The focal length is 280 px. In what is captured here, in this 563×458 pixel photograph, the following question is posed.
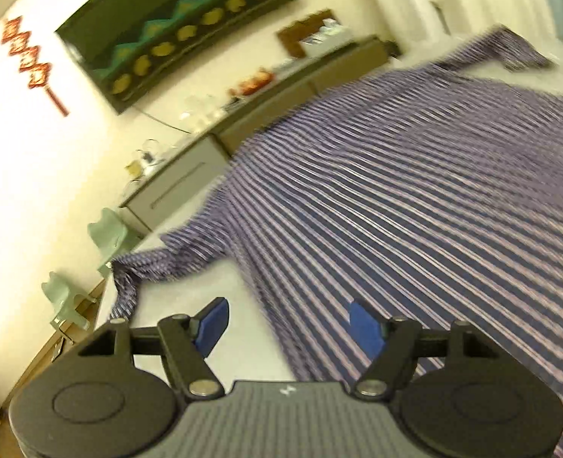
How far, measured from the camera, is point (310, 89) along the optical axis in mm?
1370

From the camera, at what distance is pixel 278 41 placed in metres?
1.512

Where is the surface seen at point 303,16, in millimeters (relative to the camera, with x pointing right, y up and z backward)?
(131, 1394, -1466)

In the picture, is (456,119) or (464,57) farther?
(464,57)

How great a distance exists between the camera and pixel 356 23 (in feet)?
5.104

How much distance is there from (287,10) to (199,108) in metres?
0.887

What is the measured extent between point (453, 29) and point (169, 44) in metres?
1.774

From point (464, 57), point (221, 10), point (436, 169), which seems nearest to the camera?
point (436, 169)

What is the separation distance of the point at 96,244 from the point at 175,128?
3.043 feet

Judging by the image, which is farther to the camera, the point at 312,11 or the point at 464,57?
the point at 312,11

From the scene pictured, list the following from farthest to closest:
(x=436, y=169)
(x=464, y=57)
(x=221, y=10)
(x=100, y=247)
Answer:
(x=100, y=247) → (x=221, y=10) → (x=464, y=57) → (x=436, y=169)

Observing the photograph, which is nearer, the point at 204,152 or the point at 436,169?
the point at 436,169

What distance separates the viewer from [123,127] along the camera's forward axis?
147.3 cm

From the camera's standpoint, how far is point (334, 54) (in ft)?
4.398

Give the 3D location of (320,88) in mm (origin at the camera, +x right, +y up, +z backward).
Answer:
(205, 760, -1379)

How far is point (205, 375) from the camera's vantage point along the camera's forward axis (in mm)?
64

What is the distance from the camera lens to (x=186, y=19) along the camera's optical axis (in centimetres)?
123.0

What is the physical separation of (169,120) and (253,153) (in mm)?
1324

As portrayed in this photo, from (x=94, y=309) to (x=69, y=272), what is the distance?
35.9cm

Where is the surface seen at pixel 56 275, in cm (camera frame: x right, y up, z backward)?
(-177.0, -33.7, -167.5)

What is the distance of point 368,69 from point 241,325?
5.329 feet

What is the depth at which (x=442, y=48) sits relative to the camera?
462 millimetres

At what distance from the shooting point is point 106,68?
1208 mm
